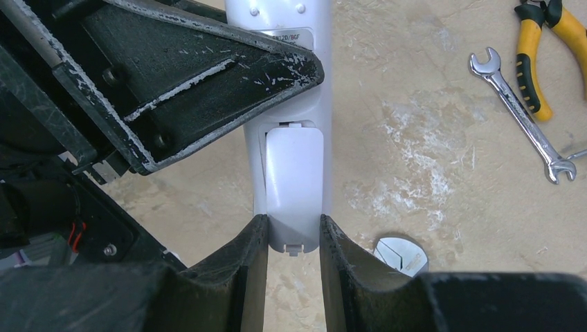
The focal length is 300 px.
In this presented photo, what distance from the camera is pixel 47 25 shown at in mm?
97

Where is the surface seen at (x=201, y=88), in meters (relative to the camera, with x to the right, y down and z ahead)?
(-0.040, -0.033, 0.122)

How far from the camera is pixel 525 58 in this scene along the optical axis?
0.24 m

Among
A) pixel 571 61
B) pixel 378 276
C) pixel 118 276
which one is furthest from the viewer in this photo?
pixel 571 61

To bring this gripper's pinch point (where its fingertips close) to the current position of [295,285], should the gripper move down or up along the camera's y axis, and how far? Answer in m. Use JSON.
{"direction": "down", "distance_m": 0.095}

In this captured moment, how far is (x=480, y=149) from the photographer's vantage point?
0.27 metres

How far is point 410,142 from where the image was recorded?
28.0 centimetres

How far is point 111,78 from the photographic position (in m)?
0.11

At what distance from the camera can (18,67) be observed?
0.329 ft

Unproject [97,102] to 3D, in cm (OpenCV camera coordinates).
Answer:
(-7.3, -2.5, 10.8)

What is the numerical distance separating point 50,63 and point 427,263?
0.29 metres

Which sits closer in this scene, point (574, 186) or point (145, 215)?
point (574, 186)

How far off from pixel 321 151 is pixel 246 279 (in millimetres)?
81

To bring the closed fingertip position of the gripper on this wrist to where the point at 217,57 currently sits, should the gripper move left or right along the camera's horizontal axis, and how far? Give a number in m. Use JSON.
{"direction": "left", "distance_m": 0.030}

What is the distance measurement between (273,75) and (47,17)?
0.08m

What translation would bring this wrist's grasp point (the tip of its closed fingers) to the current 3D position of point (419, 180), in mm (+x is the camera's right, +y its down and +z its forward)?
(115, -16, 133)

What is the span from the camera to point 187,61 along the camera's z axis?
11.7cm

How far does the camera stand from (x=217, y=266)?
0.08 meters

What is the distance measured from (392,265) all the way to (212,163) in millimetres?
207

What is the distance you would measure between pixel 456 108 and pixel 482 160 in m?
0.05

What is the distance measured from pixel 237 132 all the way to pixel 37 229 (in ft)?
0.75

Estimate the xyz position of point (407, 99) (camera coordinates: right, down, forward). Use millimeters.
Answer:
(100, -66, 278)

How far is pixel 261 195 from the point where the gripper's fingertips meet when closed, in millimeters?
22

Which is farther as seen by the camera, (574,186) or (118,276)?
(574,186)

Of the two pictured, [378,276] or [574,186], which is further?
[574,186]

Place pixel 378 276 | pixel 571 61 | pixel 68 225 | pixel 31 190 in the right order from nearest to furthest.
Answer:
pixel 378 276, pixel 571 61, pixel 31 190, pixel 68 225

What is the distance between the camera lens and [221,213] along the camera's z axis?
323 mm
